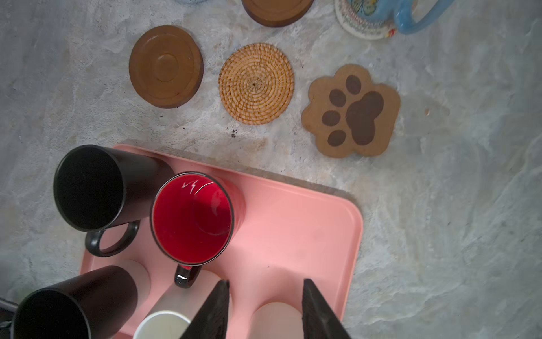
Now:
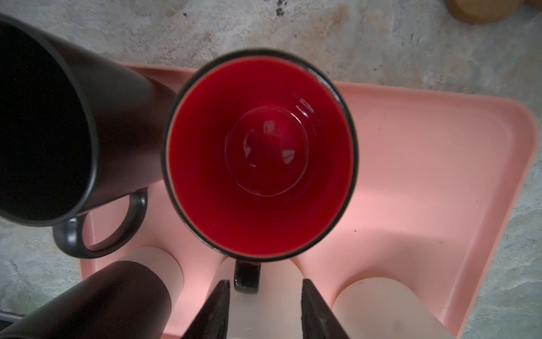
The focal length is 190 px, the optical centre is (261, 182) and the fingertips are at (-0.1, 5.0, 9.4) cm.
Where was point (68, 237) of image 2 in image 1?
[92, 241]
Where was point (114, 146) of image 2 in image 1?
[130, 197]
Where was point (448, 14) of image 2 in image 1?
[318, 150]
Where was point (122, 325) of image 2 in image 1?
[106, 301]
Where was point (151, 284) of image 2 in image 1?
[128, 283]
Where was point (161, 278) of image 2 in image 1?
[134, 281]
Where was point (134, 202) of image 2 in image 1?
[130, 228]
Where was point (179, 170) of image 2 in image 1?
[156, 215]
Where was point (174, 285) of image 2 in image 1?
[142, 289]
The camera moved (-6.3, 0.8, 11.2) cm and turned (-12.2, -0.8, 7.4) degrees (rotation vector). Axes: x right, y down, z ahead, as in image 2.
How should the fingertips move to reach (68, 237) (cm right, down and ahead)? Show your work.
In image 1: (92, 241)
Lens distortion: small
Without the rotation = (92, 241) rotated by (12.2, 0.8, -7.4) degrees = (111, 218)
Shift in x = 111 - 68 = 43 px
Pixels from centre = 111 - 261 = -150 px
Depth = (focal length * move right - pixels from centre * move ahead) / shift = (190 * (-6.3) - (-150) * 11.2) / 43 = (-1197 - (-1680)) / 43 = 483 / 43 = 11.2 cm
Right of the camera ~ -11.4 cm
Down from the camera ~ 2.9 cm
Offset = (right, down, depth) - fingertips = (-11.4, 2.9, 11.2) - (-0.1, 5.0, 9.4) = (-11.3, -2.1, 1.8) cm
If I closed now, would that point be between the fingertips? no
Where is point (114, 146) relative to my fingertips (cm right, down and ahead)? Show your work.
In image 1: (130, 197)
Lens distortion: small, but non-square pixels can throw off triangulation
Estimated depth ~ 8.7 cm
Right of the camera = (x - centre x) * depth / focal length = (114 - 261) * 8.7 / 190 = -6.7 cm
Down from the camera = (y - centre y) * depth / focal length = (146 - 182) * 8.7 / 190 = -1.6 cm
Offset = (right, down, depth) - fingertips = (-6.7, -1.6, 8.7) - (-0.1, 5.0, 9.4) = (-6.6, -6.6, -0.7) cm
If I closed now, would that point be between the fingertips? no
